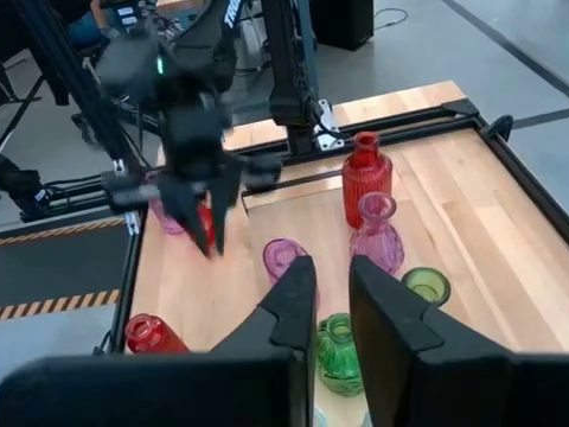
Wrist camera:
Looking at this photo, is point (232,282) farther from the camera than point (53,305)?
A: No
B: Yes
A
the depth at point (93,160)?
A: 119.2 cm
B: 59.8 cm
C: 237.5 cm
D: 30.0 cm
C
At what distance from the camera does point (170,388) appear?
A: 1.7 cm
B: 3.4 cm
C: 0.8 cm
B
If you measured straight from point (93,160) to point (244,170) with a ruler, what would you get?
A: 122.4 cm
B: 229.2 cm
B
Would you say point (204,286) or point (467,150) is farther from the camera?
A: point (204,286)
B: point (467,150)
B
